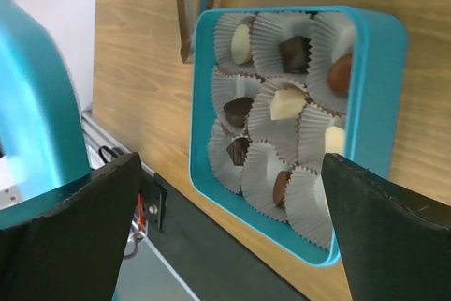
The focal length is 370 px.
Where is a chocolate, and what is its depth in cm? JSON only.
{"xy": [287, 98], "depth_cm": 31.8}
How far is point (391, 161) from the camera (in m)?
0.273
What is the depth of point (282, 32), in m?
0.320
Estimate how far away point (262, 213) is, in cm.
34.9
